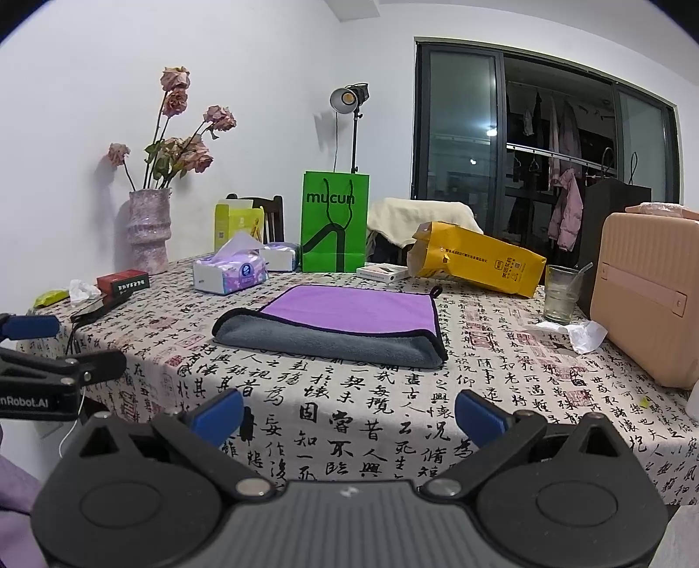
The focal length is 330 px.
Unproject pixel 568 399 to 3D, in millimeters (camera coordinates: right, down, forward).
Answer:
(243, 98, 297)

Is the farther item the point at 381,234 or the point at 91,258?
the point at 381,234

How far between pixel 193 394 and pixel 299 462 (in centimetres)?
14.1

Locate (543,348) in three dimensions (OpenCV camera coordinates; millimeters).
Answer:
(294, 55, 436)

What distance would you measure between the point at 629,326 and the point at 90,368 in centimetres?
64.6

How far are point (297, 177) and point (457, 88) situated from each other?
1.448 m

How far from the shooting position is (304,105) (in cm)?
167.7

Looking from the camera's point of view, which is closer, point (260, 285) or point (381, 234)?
point (260, 285)

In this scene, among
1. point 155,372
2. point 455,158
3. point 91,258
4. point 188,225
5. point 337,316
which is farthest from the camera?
point 455,158

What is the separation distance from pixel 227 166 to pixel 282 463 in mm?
1242

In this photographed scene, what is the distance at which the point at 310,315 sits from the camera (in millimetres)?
516

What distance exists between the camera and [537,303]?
2.256 feet

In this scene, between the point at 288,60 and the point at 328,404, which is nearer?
the point at 328,404

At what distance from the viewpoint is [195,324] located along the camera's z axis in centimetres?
45.8

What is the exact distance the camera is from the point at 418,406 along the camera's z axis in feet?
0.969

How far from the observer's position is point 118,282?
1.895 ft

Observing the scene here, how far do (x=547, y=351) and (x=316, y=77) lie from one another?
2.117 m

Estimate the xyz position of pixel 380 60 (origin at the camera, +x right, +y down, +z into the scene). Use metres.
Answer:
(0.210, -1.889, 1.888)

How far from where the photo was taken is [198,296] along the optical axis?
0.599m

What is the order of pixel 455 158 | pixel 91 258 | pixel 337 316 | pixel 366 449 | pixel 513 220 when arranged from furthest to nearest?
pixel 513 220, pixel 455 158, pixel 91 258, pixel 337 316, pixel 366 449

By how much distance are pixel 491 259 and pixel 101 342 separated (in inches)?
31.05

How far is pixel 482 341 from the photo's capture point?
46.0 cm

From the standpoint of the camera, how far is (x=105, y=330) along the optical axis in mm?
404
